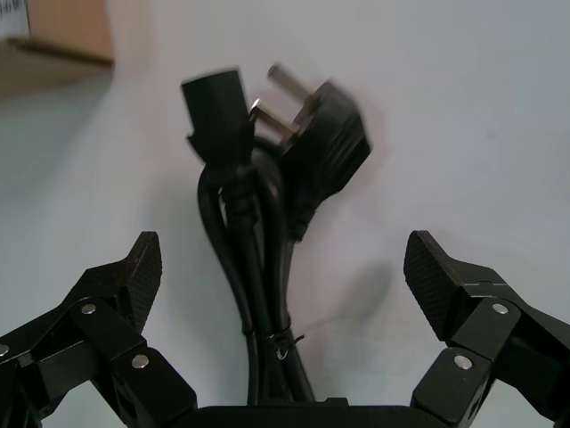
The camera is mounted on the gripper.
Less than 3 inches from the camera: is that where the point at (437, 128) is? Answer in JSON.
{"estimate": false}

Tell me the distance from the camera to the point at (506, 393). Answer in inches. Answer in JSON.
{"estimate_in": 7.2}

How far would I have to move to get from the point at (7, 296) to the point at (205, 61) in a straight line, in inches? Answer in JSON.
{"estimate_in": 9.2}

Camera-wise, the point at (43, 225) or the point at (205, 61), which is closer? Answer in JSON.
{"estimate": "point at (205, 61)"}

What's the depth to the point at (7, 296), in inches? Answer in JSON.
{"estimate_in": 10.8}

